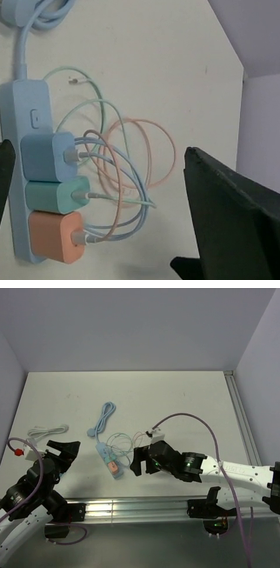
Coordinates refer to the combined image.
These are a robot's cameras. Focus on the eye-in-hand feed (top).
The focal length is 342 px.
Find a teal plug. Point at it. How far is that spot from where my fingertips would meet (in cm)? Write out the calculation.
Where the fingertips would meet: pixel (98, 152), depth ≈ 14.9 cm
Teal plug: pixel (57, 196), depth ≈ 28.6 cm
Forward = object depth - fingertip depth = 28.6 - 14.9 = 13.7 cm
Right of the fingertips ≈ -4.0 cm
Down from the fingertips ≈ 5.3 cm
Total distance = √(forward² + right² + down²) = √(13.7² + (-4.0)² + 5.3²) = 15.2 cm
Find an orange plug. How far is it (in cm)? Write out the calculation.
Position in the image: (58, 238)
Edges: (56, 214), (56, 260)
Apparent size = 260 - 214 = 46 px
Real size ≈ 4.1 cm
Distance = focal length · real size / apparent size = 342 · 4.1 / 46 = 30.5 cm
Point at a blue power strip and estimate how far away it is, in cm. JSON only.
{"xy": [19, 110], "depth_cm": 31.3}
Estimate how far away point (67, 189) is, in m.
0.296
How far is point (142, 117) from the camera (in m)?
0.528
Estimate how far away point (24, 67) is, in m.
0.337
